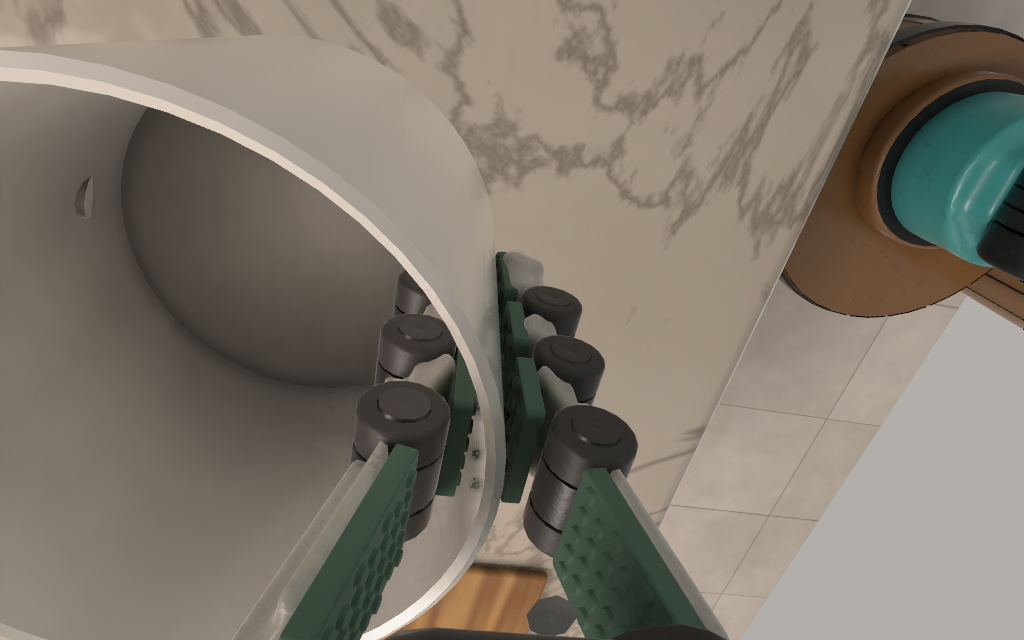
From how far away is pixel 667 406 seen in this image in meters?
0.55

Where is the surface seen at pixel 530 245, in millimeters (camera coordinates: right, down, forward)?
(15, -59, 457)

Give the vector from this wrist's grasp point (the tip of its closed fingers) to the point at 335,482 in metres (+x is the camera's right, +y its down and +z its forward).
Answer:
(-0.038, 0.044, 0.000)

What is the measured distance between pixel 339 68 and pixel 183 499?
0.350ft

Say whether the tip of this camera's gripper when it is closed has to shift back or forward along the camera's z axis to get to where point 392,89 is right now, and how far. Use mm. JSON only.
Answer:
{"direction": "back", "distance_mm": 24}

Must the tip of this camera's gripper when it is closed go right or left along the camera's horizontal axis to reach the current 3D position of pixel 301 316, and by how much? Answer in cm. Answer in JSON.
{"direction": "left", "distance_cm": 5.6}

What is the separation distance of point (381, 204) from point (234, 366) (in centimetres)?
13.5

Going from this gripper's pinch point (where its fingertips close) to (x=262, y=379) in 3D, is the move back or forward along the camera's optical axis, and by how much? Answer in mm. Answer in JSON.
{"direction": "forward", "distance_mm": 34}

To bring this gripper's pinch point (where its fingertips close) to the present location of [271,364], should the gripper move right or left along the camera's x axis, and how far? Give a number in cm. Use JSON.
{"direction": "left", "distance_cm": 6.9}

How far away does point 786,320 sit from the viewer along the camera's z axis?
1.68 meters

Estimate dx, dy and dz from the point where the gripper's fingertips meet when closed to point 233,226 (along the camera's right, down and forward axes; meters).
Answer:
(-0.070, -0.024, 0.012)

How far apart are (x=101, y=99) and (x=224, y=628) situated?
11.2 centimetres

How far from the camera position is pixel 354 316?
17.6 cm

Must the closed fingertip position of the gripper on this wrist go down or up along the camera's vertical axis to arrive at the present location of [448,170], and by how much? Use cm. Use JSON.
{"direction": "up", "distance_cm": 2.8}

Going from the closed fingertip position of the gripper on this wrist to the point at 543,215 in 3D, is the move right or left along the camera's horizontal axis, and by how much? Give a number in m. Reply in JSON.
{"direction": "right", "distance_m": 0.032}

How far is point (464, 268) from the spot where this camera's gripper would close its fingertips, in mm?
63

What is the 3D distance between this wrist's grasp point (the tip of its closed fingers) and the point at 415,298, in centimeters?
2.6

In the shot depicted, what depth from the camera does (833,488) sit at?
203.8 cm

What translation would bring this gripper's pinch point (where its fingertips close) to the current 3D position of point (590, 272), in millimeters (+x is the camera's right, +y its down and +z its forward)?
(72, -37, 323)

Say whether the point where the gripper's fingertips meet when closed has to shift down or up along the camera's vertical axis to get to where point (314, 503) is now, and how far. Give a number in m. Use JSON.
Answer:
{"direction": "down", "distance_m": 0.048}
